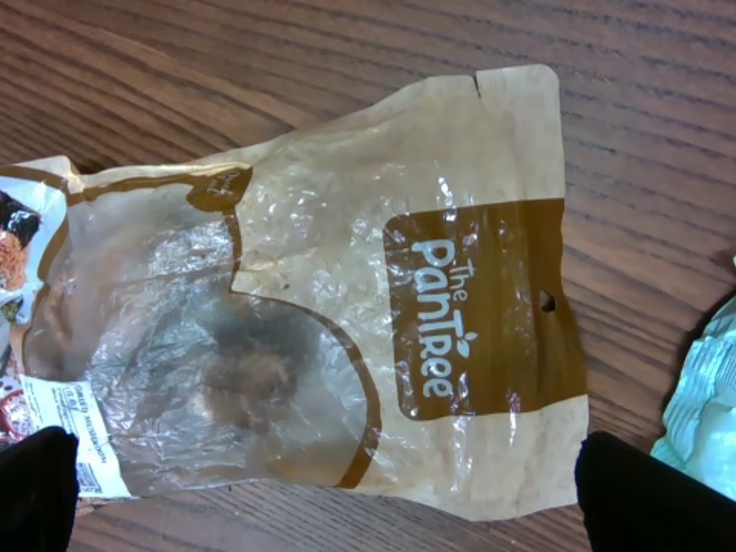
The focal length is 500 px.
In camera coordinates, the surface at (69, 223) has a depth of 16.7 cm.
The surface at (598, 312) is at a depth of 17.7 cm.
The distance between the camera and the surface at (117, 144) comes out to 18.9 cm.
The depth at the surface at (227, 285) is 16.0 cm.
Looking through the camera, the surface at (417, 239) is about 15.6 cm away.
The surface at (92, 187) is at a depth of 16.3 cm.
